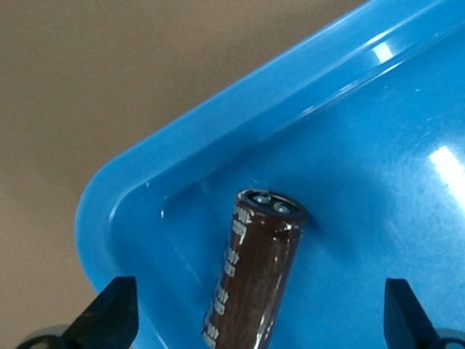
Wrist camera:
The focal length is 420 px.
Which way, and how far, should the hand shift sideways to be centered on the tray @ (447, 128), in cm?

7.5 cm right

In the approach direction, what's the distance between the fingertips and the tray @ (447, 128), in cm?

about 1.1 cm

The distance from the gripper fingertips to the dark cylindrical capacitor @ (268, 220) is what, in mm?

about 37 mm

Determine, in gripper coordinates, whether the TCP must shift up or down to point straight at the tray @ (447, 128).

up

